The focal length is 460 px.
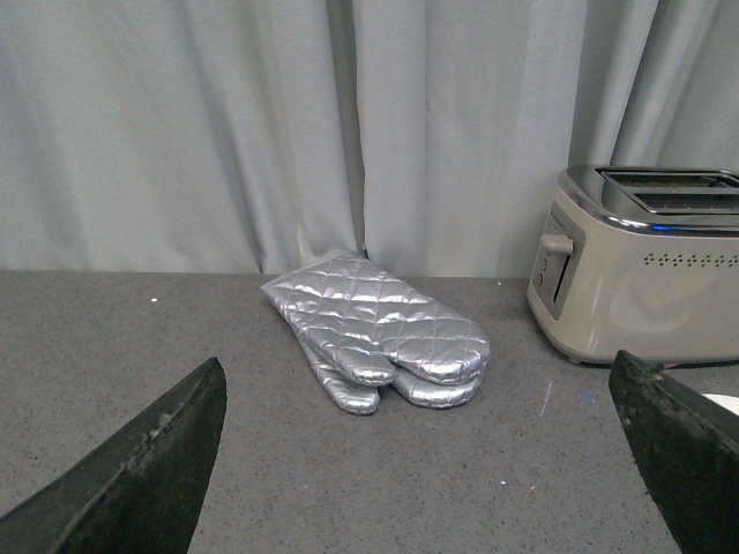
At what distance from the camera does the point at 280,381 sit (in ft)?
1.619

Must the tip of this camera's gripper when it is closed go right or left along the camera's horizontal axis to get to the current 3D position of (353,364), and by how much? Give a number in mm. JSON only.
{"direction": "left", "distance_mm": 25}

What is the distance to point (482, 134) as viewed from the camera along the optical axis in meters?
0.567

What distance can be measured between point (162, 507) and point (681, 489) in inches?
3.44

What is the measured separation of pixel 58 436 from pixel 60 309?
9.01 inches

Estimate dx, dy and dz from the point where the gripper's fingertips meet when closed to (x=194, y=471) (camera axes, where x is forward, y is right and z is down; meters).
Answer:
(-0.018, -0.042, 0.016)

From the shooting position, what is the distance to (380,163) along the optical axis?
0.569 meters

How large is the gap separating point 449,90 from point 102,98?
414mm

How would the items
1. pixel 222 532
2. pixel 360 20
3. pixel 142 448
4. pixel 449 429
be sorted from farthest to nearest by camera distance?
pixel 360 20 > pixel 449 429 > pixel 222 532 > pixel 142 448

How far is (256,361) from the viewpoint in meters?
0.519

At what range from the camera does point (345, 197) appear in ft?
2.006

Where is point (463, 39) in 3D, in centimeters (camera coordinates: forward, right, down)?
(51.2, 10.6, -27.3)

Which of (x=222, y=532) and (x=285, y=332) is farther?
(x=285, y=332)

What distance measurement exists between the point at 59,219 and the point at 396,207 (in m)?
0.466

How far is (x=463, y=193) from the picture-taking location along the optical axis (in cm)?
61.2

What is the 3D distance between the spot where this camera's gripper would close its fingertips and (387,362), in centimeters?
36.3

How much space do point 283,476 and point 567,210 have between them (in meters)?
0.383

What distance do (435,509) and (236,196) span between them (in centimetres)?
45.5

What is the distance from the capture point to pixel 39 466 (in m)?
0.396

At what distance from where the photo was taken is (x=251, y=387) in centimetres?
48.5

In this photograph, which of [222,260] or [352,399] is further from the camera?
[222,260]

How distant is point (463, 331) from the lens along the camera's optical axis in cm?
49.2

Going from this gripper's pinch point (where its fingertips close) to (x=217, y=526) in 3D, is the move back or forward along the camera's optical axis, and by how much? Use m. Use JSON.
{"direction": "forward", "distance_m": 0.253}

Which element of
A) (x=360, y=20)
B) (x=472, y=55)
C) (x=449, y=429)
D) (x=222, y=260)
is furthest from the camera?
(x=222, y=260)

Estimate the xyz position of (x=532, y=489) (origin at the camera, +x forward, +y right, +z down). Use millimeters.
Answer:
(388, 139, 175)

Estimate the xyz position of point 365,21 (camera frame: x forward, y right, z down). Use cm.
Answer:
(48.2, -0.4, -27.7)
